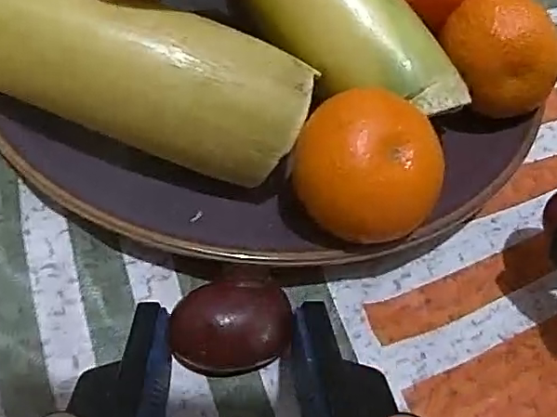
| the small orange at pixel [364, 161] width (real) | 3 centimeters. |
| the long squash at pixel [174, 85] observed depth | 12 centimeters. |
